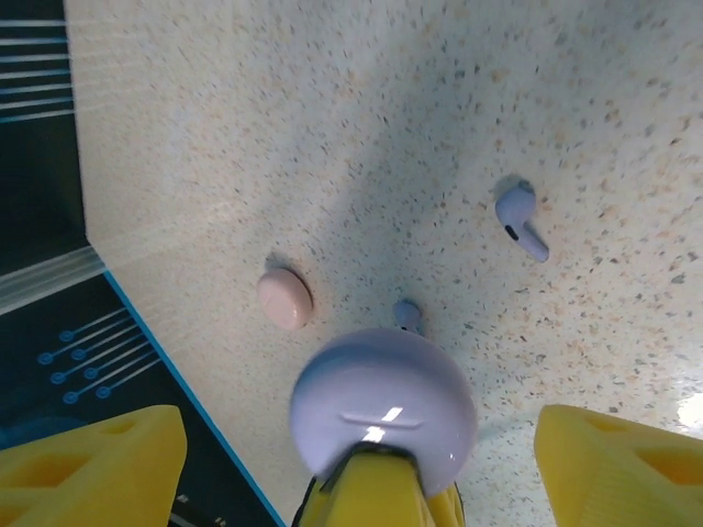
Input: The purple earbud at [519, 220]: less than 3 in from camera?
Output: No
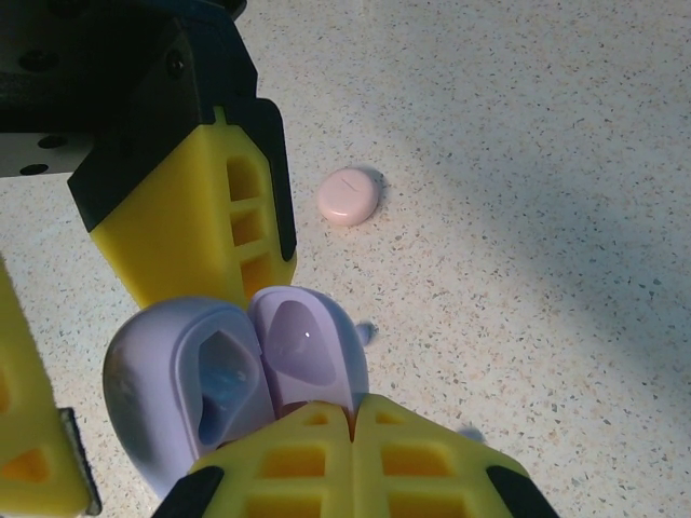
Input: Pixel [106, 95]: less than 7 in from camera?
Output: Yes
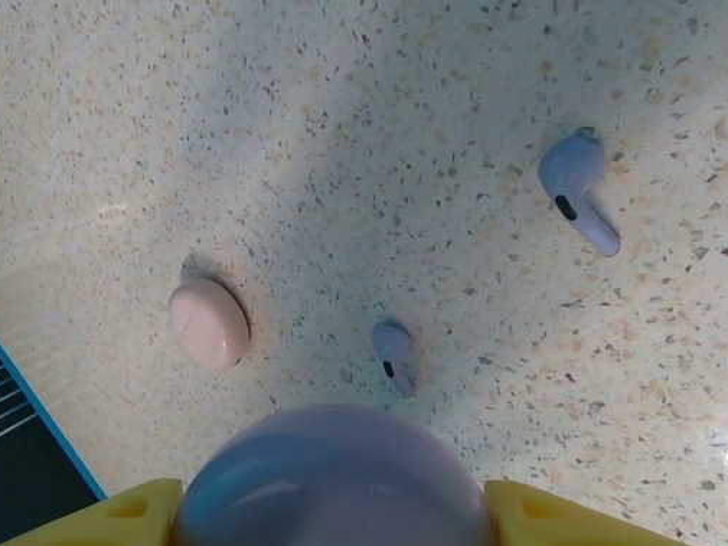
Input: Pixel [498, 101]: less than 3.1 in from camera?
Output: No
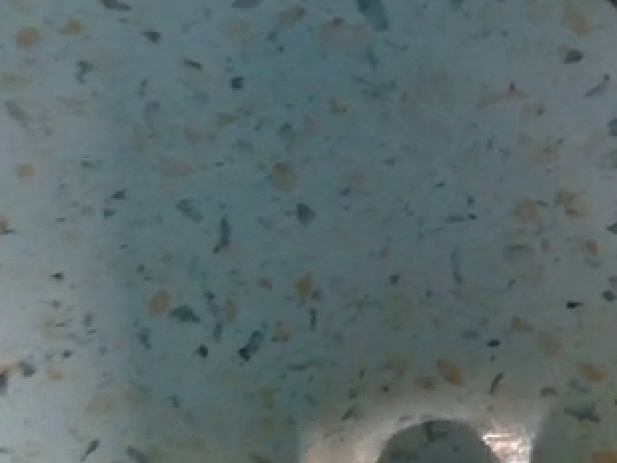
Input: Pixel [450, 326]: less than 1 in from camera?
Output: No
